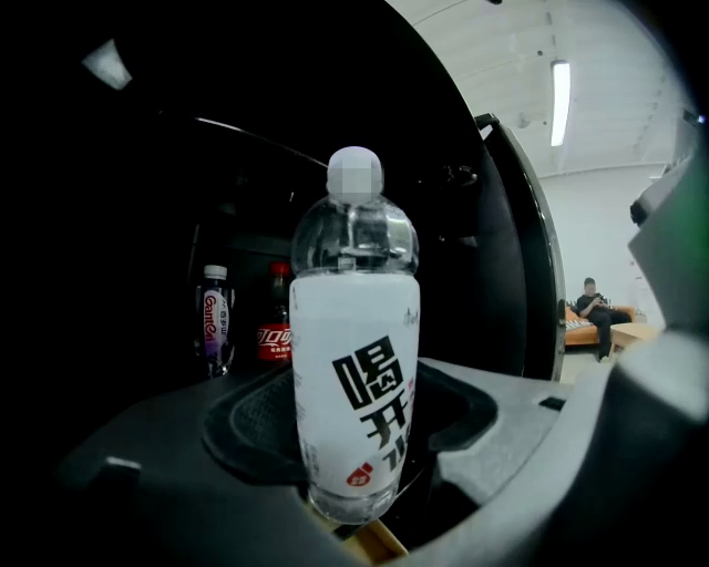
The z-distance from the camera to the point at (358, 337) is 6.7 centimetres.
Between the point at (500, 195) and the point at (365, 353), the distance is 25.9 centimetres.
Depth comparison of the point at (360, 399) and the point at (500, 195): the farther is the point at (500, 195).
